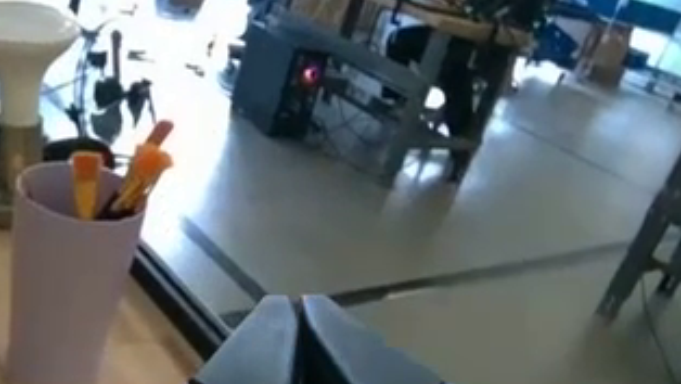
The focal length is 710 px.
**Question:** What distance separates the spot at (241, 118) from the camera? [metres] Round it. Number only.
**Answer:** 3.9

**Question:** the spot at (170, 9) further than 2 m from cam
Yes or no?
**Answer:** Yes.

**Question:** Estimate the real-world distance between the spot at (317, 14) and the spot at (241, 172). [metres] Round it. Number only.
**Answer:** 1.2

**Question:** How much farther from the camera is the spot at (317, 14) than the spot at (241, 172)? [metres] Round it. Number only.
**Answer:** 0.8

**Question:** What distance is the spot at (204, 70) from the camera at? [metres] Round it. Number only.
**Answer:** 4.4

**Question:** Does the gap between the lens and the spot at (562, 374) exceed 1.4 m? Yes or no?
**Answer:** Yes.

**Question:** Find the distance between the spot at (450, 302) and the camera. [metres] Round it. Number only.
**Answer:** 2.6

